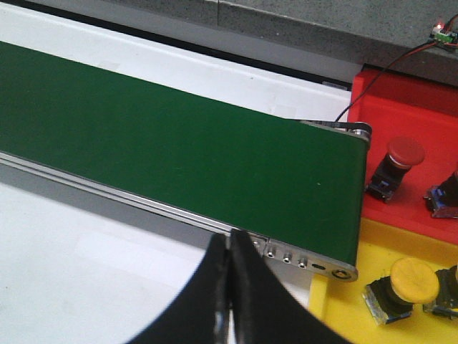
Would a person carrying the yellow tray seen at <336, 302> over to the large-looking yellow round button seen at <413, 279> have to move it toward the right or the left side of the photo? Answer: Right
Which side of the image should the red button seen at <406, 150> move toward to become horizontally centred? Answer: Left
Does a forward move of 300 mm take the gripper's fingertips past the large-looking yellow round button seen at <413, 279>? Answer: Yes
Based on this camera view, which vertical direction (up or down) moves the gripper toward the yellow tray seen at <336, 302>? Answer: Down
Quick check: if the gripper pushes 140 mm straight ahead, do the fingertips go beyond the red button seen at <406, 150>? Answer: No
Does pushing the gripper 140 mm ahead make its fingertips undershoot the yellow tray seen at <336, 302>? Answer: Yes
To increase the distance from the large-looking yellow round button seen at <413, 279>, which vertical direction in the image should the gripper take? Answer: Up
